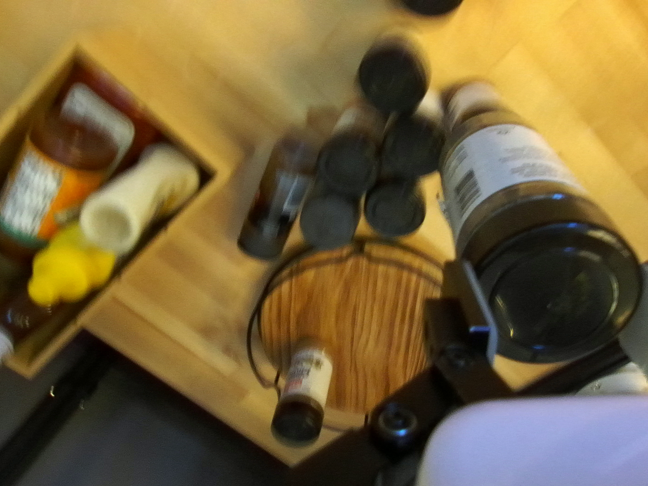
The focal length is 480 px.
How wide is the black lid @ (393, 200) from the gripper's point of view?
1.7 inches.
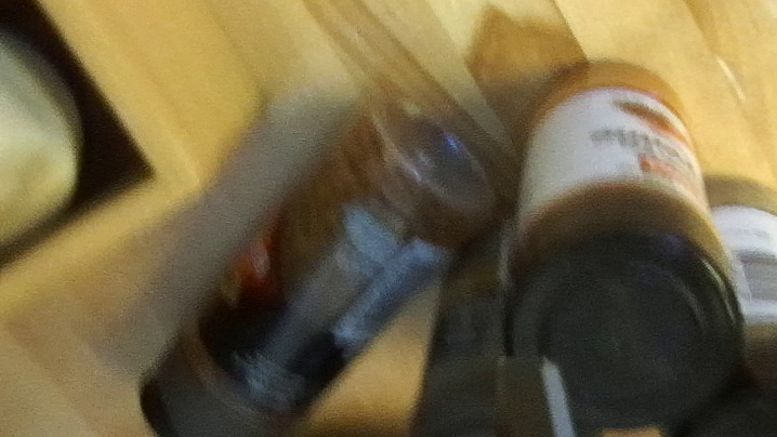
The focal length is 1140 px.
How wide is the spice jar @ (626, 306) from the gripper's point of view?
1.5 inches.
